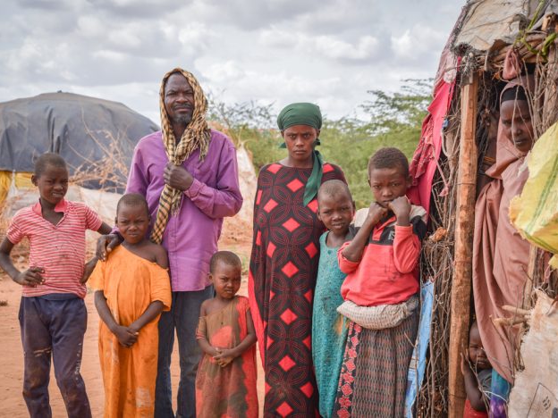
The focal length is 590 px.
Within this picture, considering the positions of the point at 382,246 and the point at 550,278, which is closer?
the point at 550,278

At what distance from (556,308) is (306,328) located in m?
1.46

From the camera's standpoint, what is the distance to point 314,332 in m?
3.21

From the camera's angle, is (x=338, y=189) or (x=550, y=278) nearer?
(x=550, y=278)

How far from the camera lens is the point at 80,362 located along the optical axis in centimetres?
346

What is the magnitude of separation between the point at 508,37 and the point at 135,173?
2194 mm

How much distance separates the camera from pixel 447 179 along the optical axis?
301cm

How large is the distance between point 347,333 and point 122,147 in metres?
10.5

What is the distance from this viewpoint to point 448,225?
9.66ft

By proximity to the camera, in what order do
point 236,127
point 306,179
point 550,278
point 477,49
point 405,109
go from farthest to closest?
point 236,127 → point 405,109 → point 306,179 → point 477,49 → point 550,278

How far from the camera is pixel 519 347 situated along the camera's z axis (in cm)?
229

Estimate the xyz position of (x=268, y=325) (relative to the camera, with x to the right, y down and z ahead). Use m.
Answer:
(-0.06, 0.66, 3.31)

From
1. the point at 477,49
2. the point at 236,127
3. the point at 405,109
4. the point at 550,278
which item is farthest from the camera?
the point at 236,127

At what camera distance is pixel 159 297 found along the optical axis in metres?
3.34

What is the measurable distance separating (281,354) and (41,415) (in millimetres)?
1466

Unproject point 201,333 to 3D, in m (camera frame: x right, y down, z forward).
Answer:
(-0.45, 0.72, 3.39)

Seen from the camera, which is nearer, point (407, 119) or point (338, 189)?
point (338, 189)

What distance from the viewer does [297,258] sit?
10.7ft

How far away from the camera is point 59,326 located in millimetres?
3401

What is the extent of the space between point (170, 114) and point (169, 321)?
1.24 metres

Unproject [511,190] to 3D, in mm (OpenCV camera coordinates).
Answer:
(965, -76, 2459)

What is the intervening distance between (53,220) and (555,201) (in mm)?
2740

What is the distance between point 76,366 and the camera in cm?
341
